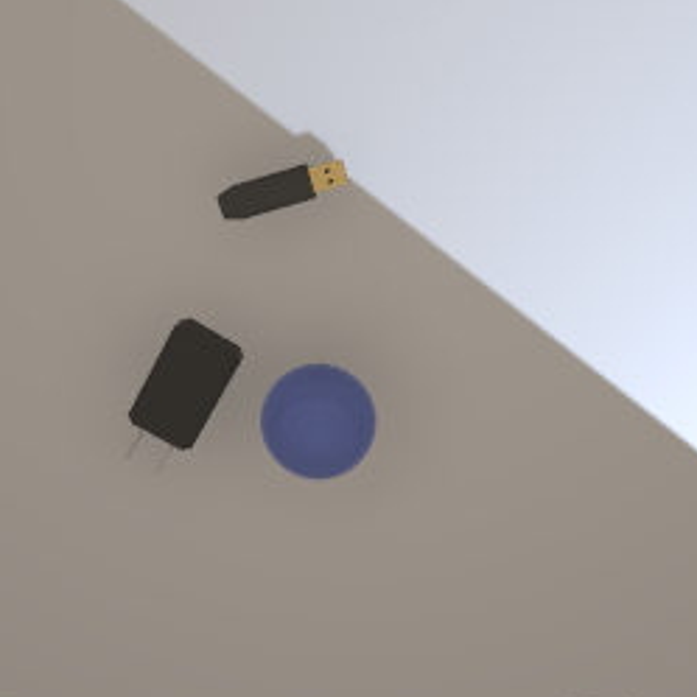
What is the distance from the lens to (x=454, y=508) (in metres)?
0.335

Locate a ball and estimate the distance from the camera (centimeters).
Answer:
(317,421), 28.3 centimeters

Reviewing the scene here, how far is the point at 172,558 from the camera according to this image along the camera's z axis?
1.126ft

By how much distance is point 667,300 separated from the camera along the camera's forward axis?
1.027 feet

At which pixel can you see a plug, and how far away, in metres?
(183, 387), 0.305 metres

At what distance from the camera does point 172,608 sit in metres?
0.349

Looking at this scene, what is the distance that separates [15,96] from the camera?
30.1 cm
